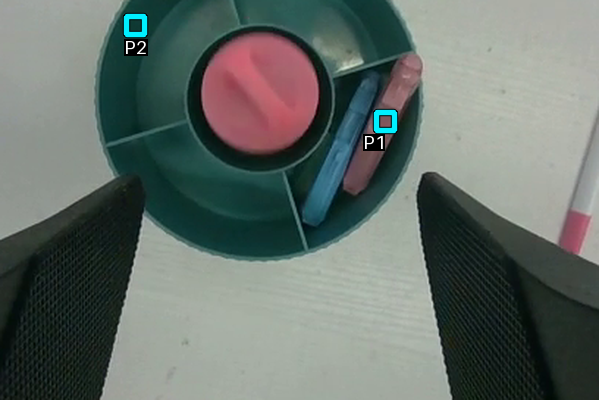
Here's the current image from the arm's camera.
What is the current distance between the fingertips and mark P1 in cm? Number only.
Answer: 12.3
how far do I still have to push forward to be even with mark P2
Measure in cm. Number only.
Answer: 14.0
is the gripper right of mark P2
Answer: yes
